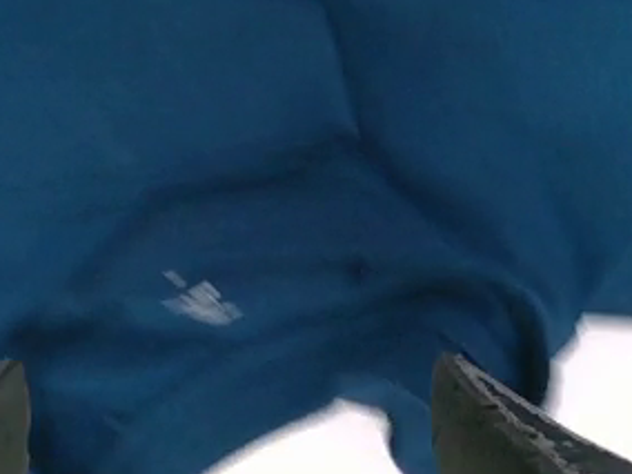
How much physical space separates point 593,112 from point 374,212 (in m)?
0.065

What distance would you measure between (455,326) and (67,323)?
104mm

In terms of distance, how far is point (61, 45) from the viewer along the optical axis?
202 mm

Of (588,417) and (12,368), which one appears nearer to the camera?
(12,368)

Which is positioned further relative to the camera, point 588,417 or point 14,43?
point 588,417

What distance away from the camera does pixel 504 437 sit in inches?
4.36

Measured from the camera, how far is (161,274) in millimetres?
218

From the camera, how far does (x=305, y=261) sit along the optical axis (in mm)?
222

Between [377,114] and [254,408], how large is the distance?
0.086 m

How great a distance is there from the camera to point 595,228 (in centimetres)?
24.7

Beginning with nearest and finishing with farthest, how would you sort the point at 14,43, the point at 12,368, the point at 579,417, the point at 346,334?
1. the point at 12,368
2. the point at 14,43
3. the point at 346,334
4. the point at 579,417

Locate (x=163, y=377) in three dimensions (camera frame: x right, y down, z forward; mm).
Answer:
(-43, 39, 241)

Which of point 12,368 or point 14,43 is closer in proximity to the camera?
point 12,368

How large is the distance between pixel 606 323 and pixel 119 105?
0.153 meters

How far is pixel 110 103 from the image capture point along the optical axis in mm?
209

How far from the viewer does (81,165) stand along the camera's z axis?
0.211m

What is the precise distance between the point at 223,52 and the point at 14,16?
0.163 ft

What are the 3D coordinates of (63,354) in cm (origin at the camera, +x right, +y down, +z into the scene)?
(-6.9, 3.2, 23.2)

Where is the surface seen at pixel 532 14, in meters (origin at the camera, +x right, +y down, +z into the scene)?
(0.056, -0.057, 0.231)

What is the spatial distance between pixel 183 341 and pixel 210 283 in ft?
0.079

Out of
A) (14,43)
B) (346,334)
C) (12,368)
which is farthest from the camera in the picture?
(346,334)

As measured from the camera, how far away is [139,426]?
242 millimetres

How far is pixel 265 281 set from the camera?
221 millimetres
